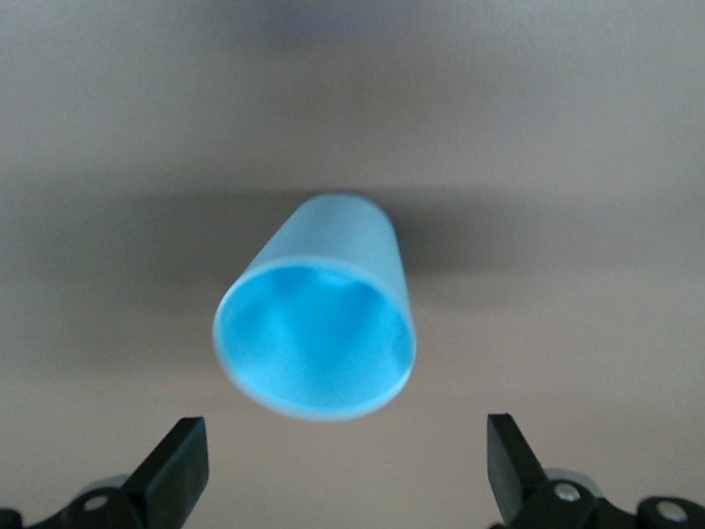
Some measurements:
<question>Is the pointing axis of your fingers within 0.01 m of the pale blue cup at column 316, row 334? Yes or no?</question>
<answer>No.</answer>
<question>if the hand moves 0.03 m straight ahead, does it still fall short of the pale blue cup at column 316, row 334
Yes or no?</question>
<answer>Yes.</answer>
